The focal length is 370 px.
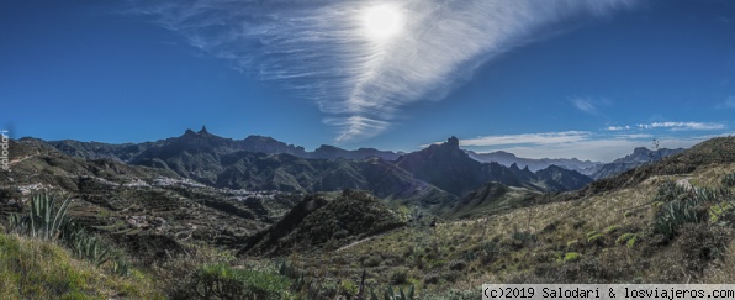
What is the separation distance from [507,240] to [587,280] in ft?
48.4

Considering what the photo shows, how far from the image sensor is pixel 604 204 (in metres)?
27.2

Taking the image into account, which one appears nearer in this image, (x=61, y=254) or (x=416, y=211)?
(x=61, y=254)

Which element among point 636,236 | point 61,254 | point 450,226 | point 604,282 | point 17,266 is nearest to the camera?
point 17,266

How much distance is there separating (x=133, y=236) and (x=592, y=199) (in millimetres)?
39637

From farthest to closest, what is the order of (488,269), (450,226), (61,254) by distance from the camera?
1. (450,226)
2. (488,269)
3. (61,254)

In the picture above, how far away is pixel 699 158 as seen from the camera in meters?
53.1

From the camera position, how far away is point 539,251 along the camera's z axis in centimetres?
1812

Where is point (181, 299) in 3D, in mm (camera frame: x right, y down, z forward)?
(-3391, 2731, 6816)

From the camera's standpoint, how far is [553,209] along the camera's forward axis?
35.0 meters

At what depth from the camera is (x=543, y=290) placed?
828 cm

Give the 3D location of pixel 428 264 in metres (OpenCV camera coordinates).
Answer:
(3.85, 7.23, 23.52)

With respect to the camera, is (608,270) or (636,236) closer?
(608,270)

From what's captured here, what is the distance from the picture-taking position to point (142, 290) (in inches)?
297

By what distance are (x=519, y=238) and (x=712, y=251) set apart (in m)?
14.6

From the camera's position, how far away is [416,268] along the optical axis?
76.7 ft

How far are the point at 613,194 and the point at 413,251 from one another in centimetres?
1836

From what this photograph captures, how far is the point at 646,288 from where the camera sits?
7438 millimetres

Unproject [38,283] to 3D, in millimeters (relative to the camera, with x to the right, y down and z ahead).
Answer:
(-5294, 2149, 6001)

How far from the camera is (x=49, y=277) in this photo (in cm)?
619

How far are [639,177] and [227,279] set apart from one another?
61727 mm

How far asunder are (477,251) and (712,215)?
43.4ft

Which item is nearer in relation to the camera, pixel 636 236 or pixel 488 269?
pixel 636 236
